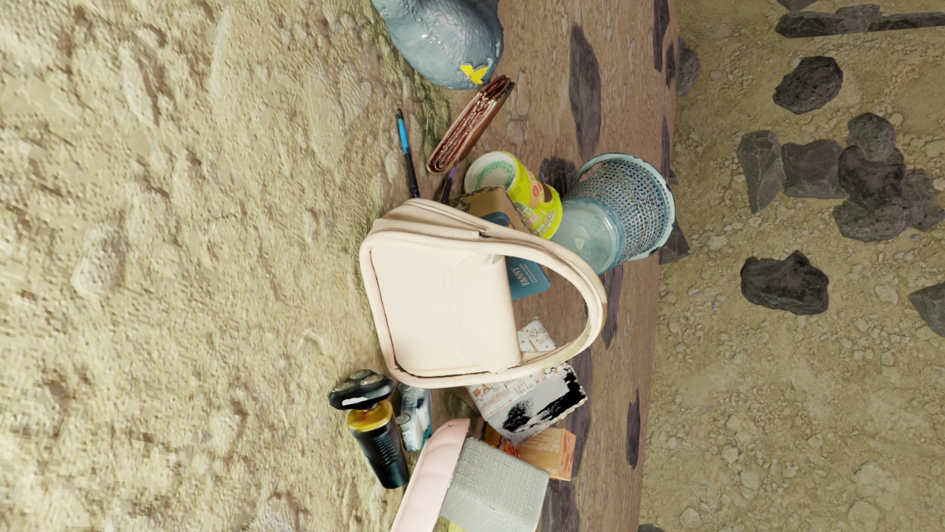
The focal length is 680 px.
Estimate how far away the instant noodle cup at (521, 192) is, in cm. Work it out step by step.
Opposite edges: (472, 163), (562, 217)
Real size ≈ 14.4 cm
Size in the image = √((562 - 472)² + (217 - 163)²) = 105 px
Depth = focal length × real size / size in the image = 680 × 14.4 / 105 = 93.3 cm
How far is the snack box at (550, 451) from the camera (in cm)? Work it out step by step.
Opposite edges: (516, 445), (575, 445)
Real size ≈ 9.7 cm
Size in the image = 575 - 516 = 59 px
Depth = focal length × real size / size in the image = 680 × 9.7 / 59 = 111.8 cm
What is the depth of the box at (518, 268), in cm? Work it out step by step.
Opposite edges: (472, 191), (540, 293)
Real size ≈ 15.8 cm
Size in the image = √((540 - 472)² + (293 - 191)²) = 123 px
Depth = focal length × real size / size in the image = 680 × 15.8 / 123 = 87.3 cm
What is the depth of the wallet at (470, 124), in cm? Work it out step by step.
Opposite edges: (505, 75), (435, 174)
Real size ≈ 14.4 cm
Size in the image = √((505 - 435)² + (174 - 75)²) = 121 px
Depth = focal length × real size / size in the image = 680 × 14.4 / 121 = 80.9 cm
